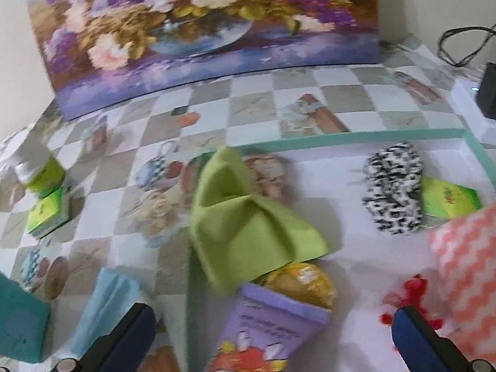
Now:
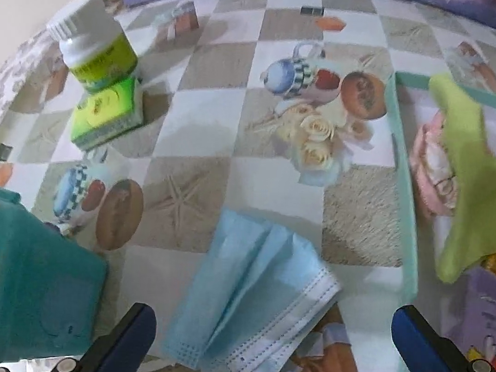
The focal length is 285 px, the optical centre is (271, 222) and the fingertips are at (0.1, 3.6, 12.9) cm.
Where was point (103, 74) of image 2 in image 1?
[43, 186]
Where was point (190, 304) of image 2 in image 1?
[79, 326]
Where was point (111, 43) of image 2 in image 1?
[43, 166]
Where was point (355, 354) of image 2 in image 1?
[176, 353]
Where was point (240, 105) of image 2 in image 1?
[120, 200]
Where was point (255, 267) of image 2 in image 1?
[108, 299]
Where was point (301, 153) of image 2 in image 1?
[149, 226]
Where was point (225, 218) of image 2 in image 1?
[100, 273]
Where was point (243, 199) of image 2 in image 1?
[116, 261]
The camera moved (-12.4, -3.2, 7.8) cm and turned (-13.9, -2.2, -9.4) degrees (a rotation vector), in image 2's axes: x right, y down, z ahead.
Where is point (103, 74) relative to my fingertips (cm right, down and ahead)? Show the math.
In image 1: (43, 186)
Lens distortion: too large to triangulate
Depth ≈ 18.5 cm
Right of the camera ≈ -14.1 cm
Down from the camera ≈ -12.5 cm
Offset = (right, down, depth) − fingertips = (-14.1, -12.5, 18.5) − (0.1, 3.6, 12.9) = (-14.2, -16.1, 5.6) cm
Would the fingertips close on that exact spot? no
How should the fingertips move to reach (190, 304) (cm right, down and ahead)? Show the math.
In image 1: (79, 326)
Lens distortion: too large to triangulate
Depth ≈ 13.5 cm
Right of the camera ≈ -4.1 cm
Down from the camera ≈ 4.1 cm
Offset = (right, down, depth) − fingertips = (-4.1, 4.1, 13.5) − (0.1, 3.6, 12.9) = (-4.2, 0.5, 0.6) cm
Would the fingertips close on that exact spot? maybe
